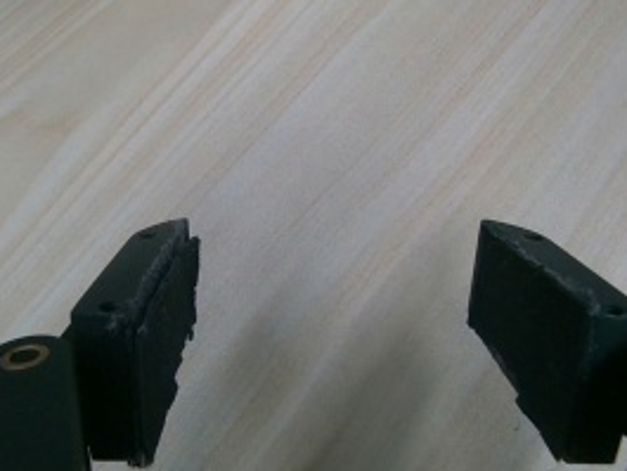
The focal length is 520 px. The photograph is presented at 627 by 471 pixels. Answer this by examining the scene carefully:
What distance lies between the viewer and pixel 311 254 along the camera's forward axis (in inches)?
5.29

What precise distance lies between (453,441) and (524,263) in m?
0.053

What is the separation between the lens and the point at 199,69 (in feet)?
0.514

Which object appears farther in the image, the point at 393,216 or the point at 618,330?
the point at 393,216

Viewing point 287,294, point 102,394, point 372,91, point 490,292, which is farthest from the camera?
point 372,91

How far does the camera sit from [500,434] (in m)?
0.118

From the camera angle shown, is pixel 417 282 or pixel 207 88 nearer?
pixel 417 282

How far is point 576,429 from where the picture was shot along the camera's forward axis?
75 millimetres

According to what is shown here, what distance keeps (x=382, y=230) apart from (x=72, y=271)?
0.083m

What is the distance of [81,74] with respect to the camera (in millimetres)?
158

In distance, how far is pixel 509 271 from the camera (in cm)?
8.9

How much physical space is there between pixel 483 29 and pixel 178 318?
0.128 meters

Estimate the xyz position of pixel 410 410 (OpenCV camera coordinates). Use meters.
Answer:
(0.022, 0.040, 0.120)

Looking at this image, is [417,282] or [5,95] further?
[5,95]

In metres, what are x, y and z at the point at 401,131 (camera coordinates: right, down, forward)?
(0.025, -0.030, 0.146)

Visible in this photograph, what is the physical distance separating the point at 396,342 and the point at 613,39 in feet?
0.368

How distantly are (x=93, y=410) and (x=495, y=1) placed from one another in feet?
0.523

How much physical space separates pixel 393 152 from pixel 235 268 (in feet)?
0.178

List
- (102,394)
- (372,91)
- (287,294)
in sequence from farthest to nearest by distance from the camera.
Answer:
(372,91) → (287,294) → (102,394)

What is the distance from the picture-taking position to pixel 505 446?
117 millimetres

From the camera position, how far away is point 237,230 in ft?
0.451

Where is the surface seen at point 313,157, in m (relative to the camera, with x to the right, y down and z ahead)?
(0.000, -0.022, 0.144)

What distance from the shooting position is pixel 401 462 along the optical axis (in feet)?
0.383
